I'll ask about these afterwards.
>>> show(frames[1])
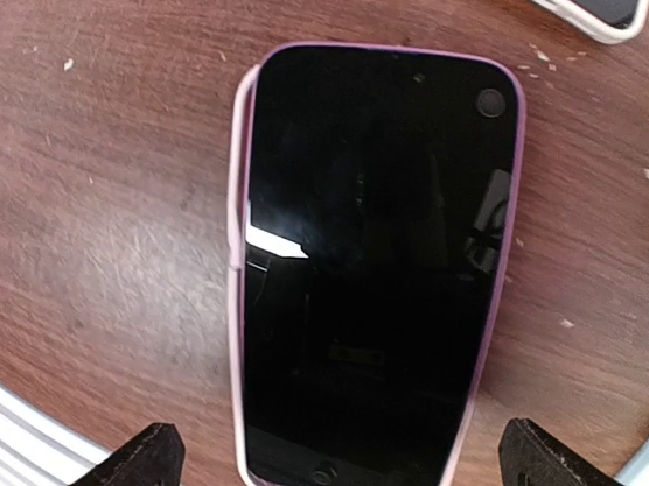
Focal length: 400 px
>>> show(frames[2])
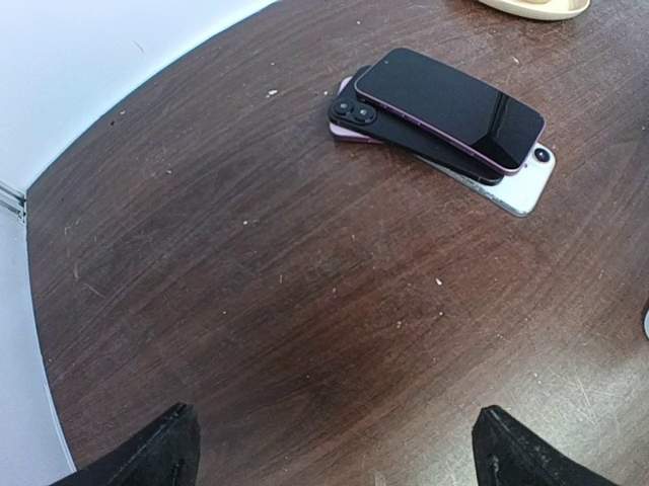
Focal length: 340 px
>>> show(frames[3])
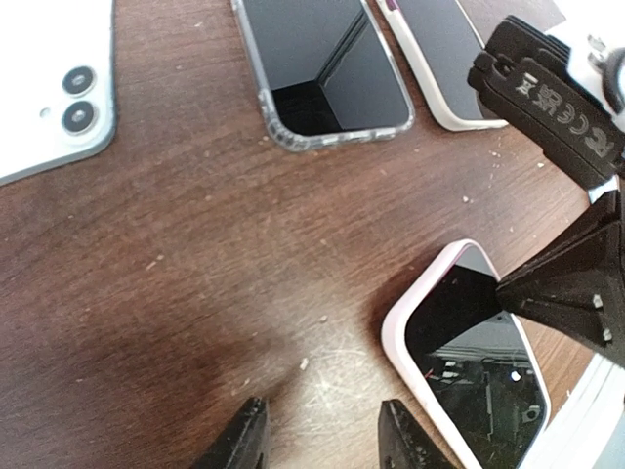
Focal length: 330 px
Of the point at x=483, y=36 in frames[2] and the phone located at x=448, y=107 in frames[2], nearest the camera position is the phone located at x=448, y=107 in frames[2].
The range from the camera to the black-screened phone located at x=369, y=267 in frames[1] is 10.3 centimetres.
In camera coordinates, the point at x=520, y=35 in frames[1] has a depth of 10.7 centimetres.
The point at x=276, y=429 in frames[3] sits 11.6 centimetres from the camera.
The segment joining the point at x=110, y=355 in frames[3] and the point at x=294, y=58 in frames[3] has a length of 14.4 centimetres.
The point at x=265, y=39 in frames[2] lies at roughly 34.5 centimetres from the camera.
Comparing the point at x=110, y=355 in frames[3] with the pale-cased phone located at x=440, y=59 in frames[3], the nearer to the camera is the point at x=110, y=355 in frames[3].
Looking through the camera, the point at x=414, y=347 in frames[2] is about 21.2 centimetres away.
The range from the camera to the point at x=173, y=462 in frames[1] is 9.4 centimetres.
